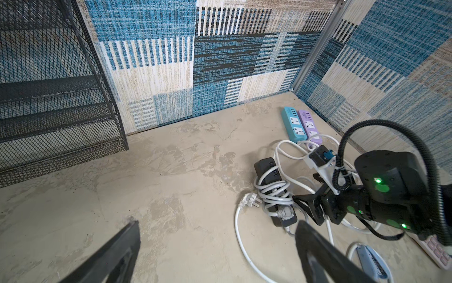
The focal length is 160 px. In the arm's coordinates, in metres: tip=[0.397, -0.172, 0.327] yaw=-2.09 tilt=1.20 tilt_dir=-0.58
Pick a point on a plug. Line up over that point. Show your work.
Plug: at (248, 199)
Going straight down, the gripper lands at: (197, 269)
Offset right in the picture ≈ 0.119 m
Offset up in the picture ≈ 0.134 m
Picture right, in the arm's axes = (cos(yaw), sin(yaw)) = (cos(-2.09), sin(-2.09)) = (-0.496, -0.868)
Picture up, in the arm's axes = (-sin(yaw), cos(yaw)) = (0.868, -0.496)
Move = offset right × picture right + offset up × picture up = 0.119 × (-0.496, -0.868) + 0.134 × (0.868, -0.496) = (0.057, -0.170) m
Target = tip + move = (0.397, -0.172) + (0.057, -0.170) = (0.454, -0.342) m
Distance to move = √(0.057² + (-0.170)²) = 0.179 m
Already lined up (within 0.02 m)? 0.179 ≥ 0.02, so no
